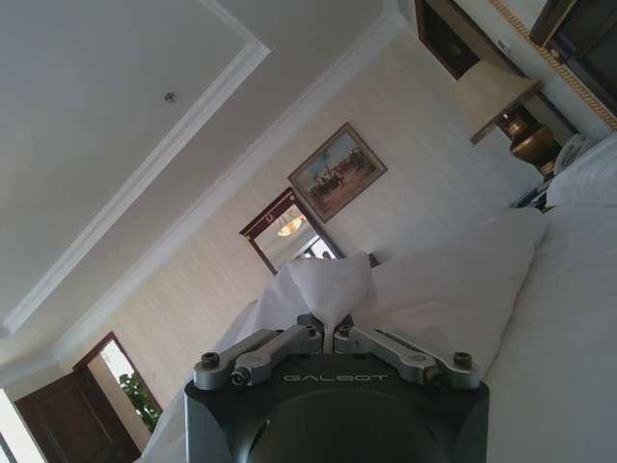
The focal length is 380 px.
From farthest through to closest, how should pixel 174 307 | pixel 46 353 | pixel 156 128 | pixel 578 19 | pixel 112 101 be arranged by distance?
1. pixel 46 353
2. pixel 174 307
3. pixel 156 128
4. pixel 112 101
5. pixel 578 19

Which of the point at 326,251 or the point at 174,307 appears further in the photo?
the point at 174,307

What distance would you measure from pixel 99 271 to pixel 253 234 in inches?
66.68

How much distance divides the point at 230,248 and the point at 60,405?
2.965 m

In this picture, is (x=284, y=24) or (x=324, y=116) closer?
(x=284, y=24)

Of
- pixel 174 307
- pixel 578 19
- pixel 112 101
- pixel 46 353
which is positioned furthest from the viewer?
pixel 46 353

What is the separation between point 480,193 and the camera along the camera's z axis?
3221 millimetres

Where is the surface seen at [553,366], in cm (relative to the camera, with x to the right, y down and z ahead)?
(36.5, 19.3, 54.4)

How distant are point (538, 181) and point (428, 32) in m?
1.507

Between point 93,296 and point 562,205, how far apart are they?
4.683 metres

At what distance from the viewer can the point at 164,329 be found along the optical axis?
4.456 meters

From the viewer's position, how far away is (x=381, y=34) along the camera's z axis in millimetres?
3388

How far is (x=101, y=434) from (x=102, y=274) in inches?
85.10

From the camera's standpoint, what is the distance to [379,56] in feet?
11.194

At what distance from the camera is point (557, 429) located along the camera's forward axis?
1.421 ft

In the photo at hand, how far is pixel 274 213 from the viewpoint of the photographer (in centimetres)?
383.2

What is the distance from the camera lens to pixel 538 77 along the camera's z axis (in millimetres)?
1912

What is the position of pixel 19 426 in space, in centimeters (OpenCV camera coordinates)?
(-323.8, 220.2, 427.7)

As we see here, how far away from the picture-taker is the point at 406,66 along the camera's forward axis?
3.342m

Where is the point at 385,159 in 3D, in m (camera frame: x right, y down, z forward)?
(0.750, -0.685, 3.468)

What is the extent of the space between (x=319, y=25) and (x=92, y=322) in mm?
4403

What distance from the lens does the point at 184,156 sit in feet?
10.539

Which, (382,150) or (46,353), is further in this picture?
(46,353)
